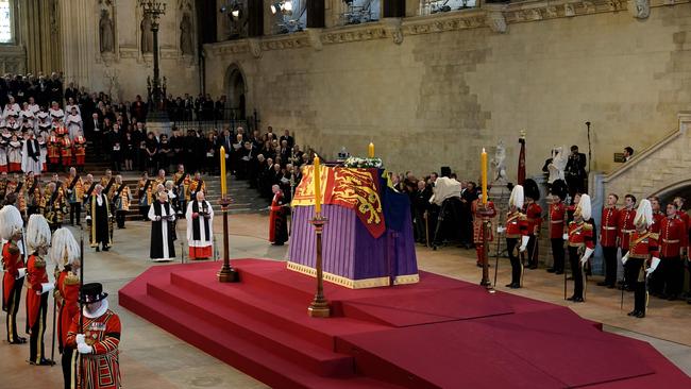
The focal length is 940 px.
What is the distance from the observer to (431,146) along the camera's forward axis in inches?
912

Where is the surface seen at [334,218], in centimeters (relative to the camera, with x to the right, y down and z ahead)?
(-14, 31, 1200)

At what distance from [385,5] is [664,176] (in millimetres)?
10597

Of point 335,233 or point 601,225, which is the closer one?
point 335,233

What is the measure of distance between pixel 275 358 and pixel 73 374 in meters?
2.50

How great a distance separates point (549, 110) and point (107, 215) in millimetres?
9409

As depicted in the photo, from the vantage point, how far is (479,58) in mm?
21625

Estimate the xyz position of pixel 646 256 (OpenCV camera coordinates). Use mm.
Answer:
(4358, 899, 13594)

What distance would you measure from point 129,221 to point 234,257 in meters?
6.45

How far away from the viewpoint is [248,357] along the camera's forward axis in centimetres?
1066

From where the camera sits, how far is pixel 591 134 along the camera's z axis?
18.8 metres

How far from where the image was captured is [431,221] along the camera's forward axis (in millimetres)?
19953

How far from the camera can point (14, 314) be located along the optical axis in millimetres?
11992

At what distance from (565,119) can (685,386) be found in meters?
10.8

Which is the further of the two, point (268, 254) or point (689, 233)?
point (268, 254)

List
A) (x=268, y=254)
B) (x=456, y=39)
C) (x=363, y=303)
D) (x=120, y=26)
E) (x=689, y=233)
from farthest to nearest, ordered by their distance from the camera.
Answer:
(x=120, y=26)
(x=456, y=39)
(x=268, y=254)
(x=689, y=233)
(x=363, y=303)

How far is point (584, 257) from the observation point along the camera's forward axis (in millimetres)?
14266

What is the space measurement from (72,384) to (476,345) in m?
3.98

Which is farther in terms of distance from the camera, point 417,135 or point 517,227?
point 417,135

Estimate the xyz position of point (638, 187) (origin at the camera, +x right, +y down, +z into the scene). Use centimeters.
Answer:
(504, -12, 1619)

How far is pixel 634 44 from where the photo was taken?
17.8 metres

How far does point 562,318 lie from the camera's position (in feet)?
35.5

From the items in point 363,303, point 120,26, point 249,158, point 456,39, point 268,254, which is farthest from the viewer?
point 120,26
